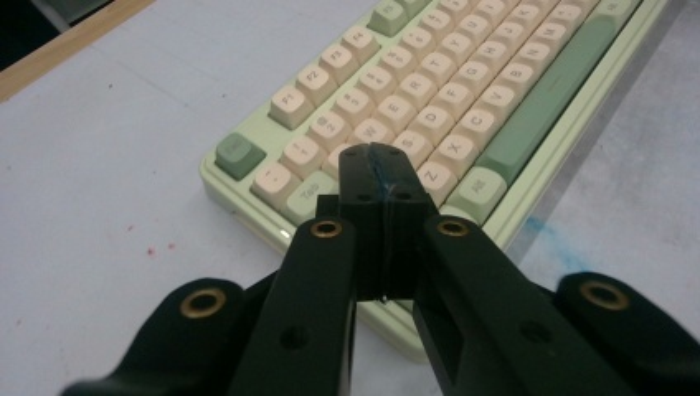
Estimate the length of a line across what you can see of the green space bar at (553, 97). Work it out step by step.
Real size ≈ 1.7 cm
Edge pixels: (535, 84), (565, 105)
Apparent size = √((565 − 535)² + (105 − 84)²) = 37 px
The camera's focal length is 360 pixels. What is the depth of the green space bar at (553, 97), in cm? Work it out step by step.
Depth = focal length × real size / apparent size = 360 × 1.7 / 37 = 16.5 cm
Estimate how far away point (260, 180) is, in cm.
16.2
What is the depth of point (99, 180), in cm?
22.8
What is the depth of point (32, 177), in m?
0.240
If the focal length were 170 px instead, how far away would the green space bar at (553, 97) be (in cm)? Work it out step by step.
Depth = focal length × real size / apparent size = 170 × 1.7 / 37 = 7.8 cm
